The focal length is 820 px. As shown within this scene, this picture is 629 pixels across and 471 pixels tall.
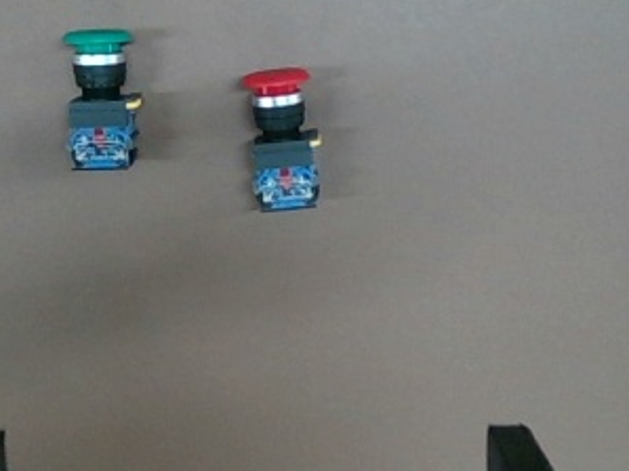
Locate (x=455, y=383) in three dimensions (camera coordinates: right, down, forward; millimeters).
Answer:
(87, 91, 520)

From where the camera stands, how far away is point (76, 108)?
1.462 ft

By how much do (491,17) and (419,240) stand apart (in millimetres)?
138

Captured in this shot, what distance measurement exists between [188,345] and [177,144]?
0.127 m

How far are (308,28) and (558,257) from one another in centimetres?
20.4

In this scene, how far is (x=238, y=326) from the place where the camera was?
511mm

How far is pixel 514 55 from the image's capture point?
0.466 meters

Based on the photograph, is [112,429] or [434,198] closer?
[434,198]

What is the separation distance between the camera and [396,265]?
19.68 inches

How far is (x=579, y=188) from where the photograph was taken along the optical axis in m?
0.487

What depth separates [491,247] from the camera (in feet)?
1.629

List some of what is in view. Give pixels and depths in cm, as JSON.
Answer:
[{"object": "red button", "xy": [285, 139], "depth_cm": 45.4}]

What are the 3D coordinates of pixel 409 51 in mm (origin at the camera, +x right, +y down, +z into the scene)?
(55, -107, 466)

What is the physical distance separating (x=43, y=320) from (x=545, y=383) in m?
0.314

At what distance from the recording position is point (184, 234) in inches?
19.51

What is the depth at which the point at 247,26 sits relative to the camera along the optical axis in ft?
1.517

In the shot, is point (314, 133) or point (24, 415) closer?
point (314, 133)

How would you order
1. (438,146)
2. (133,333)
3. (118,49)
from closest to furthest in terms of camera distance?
(118,49)
(438,146)
(133,333)
